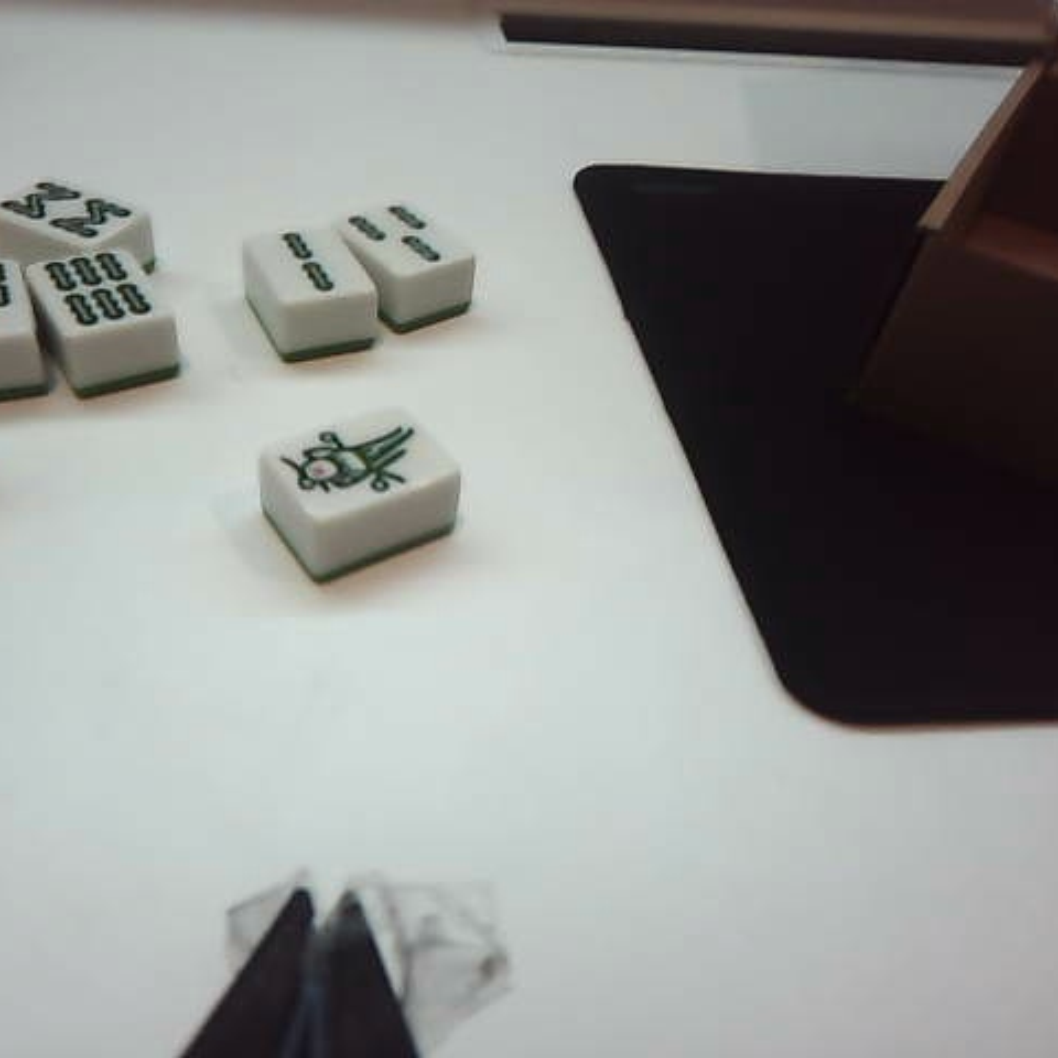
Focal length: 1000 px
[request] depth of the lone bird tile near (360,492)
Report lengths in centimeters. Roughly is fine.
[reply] Approximately 24 centimeters.
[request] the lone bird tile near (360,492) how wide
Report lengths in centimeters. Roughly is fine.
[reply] Approximately 5 centimeters.
